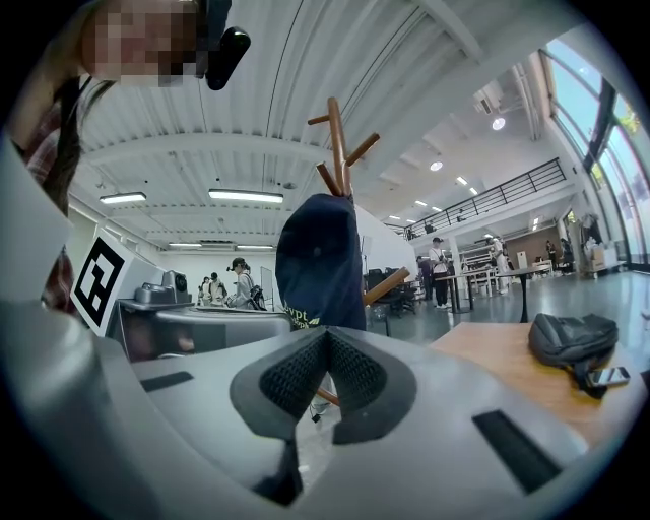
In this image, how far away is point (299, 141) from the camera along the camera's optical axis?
1.576 m

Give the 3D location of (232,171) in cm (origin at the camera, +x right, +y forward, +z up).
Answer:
(-140.4, 186.8, 127.5)

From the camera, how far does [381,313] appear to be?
181.6 centimetres

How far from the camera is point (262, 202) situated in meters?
2.823

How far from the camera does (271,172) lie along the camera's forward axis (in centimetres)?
204.5

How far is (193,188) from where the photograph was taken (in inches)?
79.48

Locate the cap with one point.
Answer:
(319, 263)

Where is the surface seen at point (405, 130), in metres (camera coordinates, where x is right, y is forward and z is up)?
(0.848, 1.272, 1.381)

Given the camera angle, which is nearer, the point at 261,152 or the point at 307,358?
the point at 307,358

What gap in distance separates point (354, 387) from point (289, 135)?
2.093 meters

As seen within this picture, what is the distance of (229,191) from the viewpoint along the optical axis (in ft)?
6.233

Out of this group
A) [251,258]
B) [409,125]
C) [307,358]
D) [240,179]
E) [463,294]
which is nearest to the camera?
[307,358]

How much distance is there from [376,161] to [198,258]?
16.111 ft

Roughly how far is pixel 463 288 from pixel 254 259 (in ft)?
18.391

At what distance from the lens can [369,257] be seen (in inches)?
134.12

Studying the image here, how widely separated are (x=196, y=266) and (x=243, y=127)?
4.042m

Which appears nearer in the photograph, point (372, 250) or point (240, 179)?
point (240, 179)

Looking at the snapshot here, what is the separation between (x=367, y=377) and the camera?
6.6 cm
